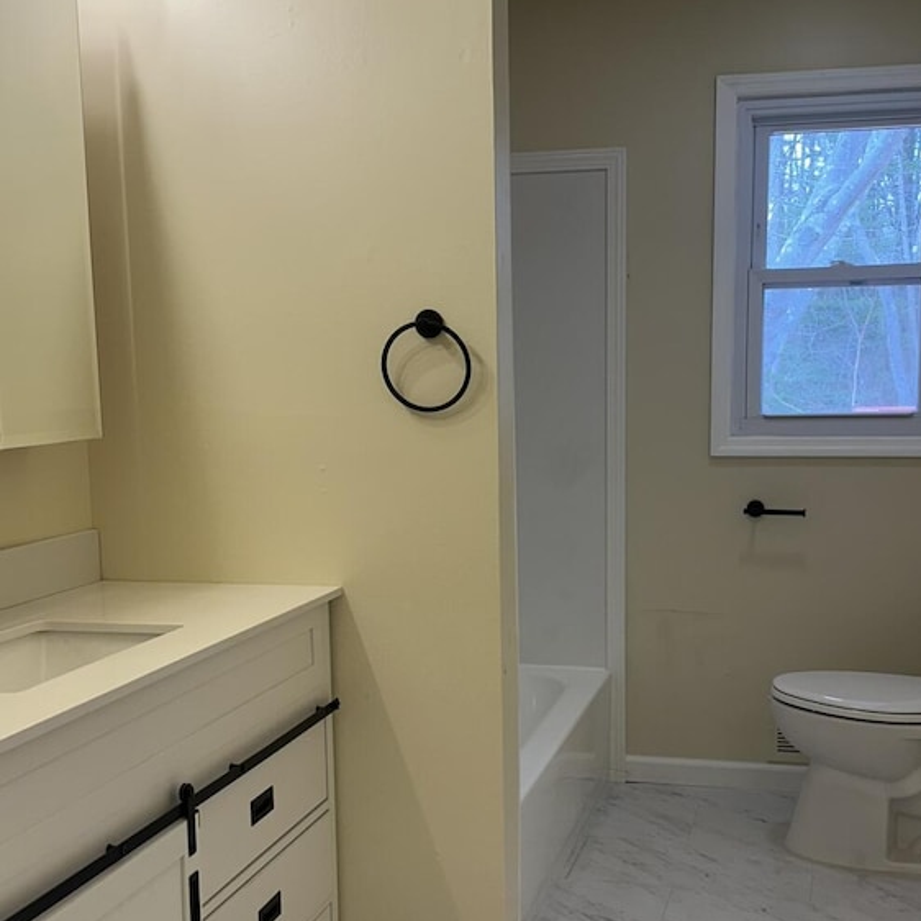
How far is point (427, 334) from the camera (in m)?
2.27
